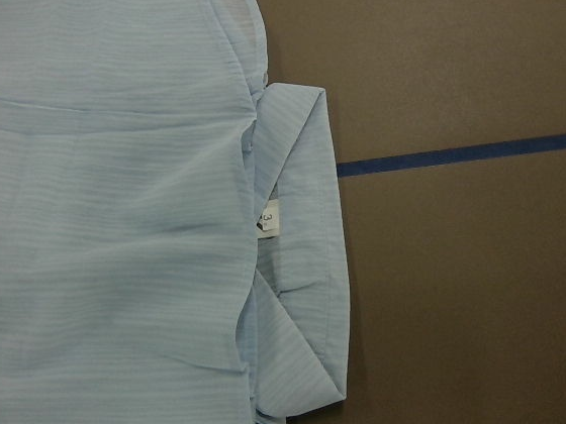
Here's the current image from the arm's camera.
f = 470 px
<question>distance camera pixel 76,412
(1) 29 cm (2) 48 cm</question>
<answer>1</answer>
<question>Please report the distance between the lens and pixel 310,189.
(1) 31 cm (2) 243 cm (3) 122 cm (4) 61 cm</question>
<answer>1</answer>
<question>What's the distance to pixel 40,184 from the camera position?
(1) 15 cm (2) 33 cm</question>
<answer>2</answer>
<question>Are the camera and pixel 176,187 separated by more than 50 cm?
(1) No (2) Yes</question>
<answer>1</answer>
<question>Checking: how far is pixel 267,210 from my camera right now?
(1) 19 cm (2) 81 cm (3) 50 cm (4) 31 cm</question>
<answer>4</answer>
